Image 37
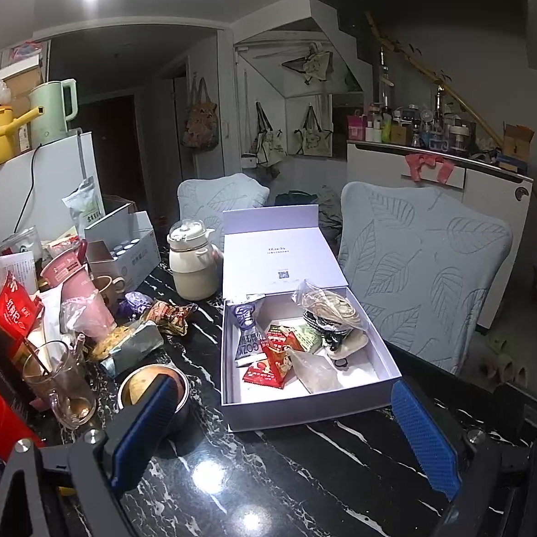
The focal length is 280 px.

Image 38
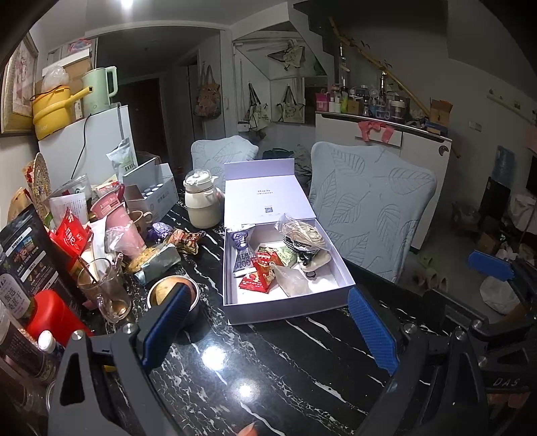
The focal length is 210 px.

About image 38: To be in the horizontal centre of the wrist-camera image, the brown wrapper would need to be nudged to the right.
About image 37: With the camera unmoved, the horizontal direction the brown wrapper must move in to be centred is right.
